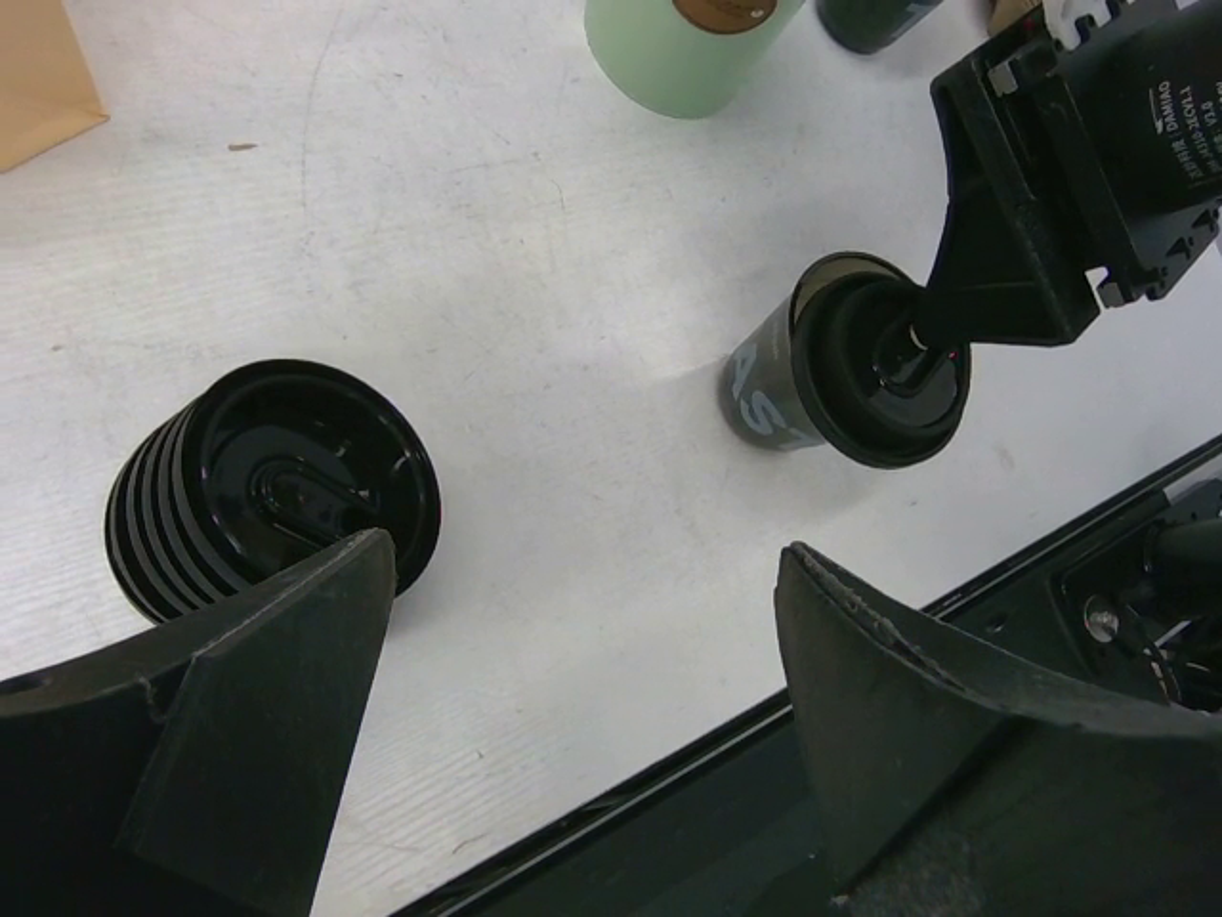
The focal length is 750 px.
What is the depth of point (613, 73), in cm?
43.0
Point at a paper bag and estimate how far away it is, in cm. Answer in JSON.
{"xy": [48, 96], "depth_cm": 30.0}
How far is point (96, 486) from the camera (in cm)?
30.2
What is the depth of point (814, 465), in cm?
43.0
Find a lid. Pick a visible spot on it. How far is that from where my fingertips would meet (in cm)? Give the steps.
Where the fingertips would meet: pixel (581, 553), depth ~ 14.9 cm
Lid: pixel (302, 459), depth ~ 25.5 cm
Forward = object depth - fingertip depth = 25.5 - 14.9 = 10.6 cm
Right of the fingertips ~ -9.8 cm
Down from the fingertips ~ -2.0 cm
Total distance = sqrt(forward**2 + right**2 + down**2) = sqrt(10.6**2 + (-9.8)**2 + (-2.0)**2) = 14.6 cm
